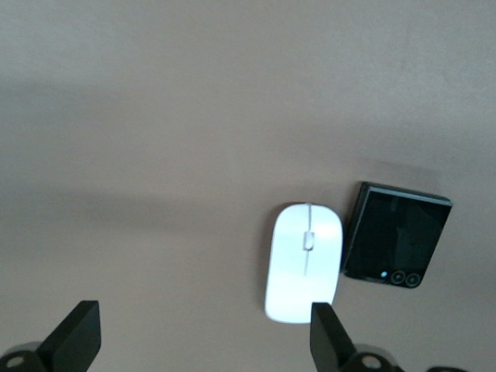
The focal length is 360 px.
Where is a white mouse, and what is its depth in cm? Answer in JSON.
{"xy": [303, 272], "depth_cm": 29.3}
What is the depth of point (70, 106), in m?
0.28
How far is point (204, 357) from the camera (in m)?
0.34
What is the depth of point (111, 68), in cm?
26.9
